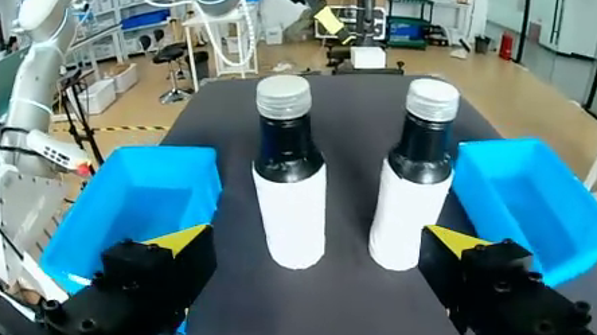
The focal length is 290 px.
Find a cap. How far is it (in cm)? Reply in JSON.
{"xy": [284, 98], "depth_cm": 19.1}
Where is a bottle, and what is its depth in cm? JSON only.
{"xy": [418, 164], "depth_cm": 21.8}
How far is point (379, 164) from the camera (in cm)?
44.4
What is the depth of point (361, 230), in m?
0.33
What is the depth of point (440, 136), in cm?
20.7
